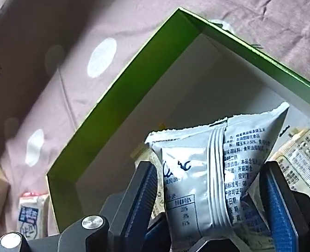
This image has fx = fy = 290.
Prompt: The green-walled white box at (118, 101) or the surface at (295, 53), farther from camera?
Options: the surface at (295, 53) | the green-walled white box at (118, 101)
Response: the green-walled white box at (118, 101)

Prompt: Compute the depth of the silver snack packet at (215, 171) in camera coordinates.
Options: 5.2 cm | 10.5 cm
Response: 10.5 cm

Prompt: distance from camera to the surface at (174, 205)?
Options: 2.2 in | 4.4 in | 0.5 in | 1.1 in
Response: 4.4 in

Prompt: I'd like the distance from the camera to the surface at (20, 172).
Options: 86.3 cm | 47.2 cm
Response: 47.2 cm

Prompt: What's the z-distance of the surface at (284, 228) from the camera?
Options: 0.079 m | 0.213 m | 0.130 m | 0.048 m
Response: 0.079 m

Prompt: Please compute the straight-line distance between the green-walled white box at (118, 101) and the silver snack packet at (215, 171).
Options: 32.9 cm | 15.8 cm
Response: 15.8 cm

